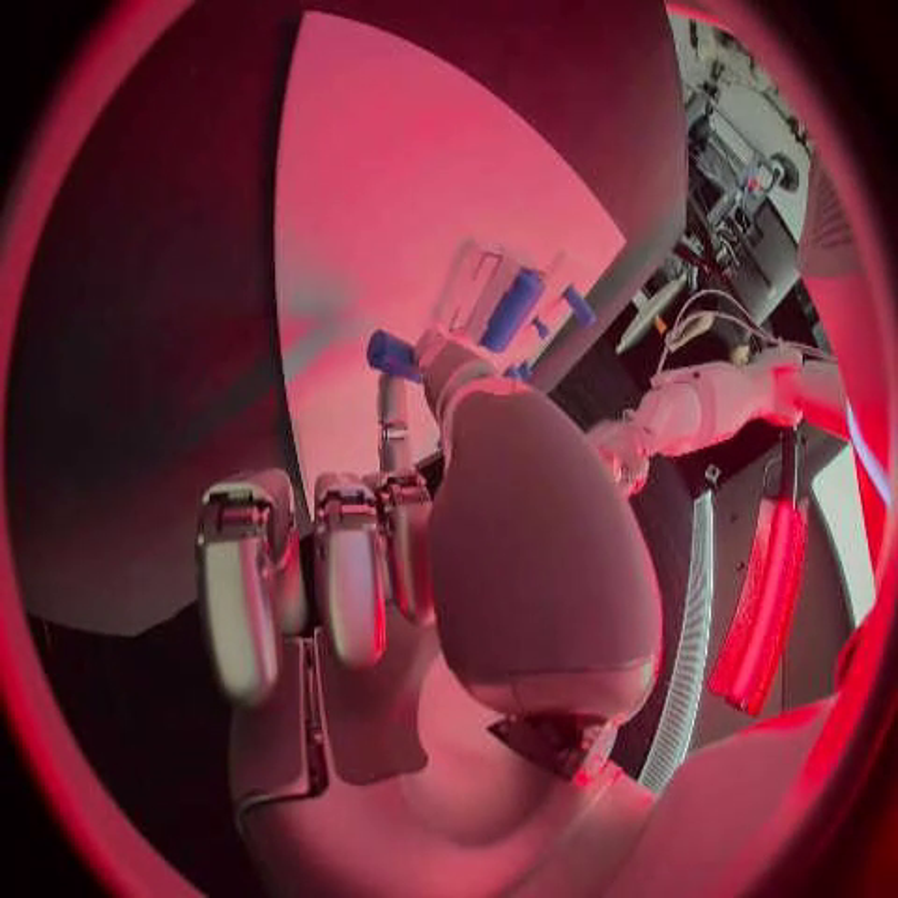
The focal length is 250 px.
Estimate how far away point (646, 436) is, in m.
0.302
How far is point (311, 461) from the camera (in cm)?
21.2
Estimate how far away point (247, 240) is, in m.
0.068
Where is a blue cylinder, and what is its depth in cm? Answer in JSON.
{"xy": [519, 300], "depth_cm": 16.7}
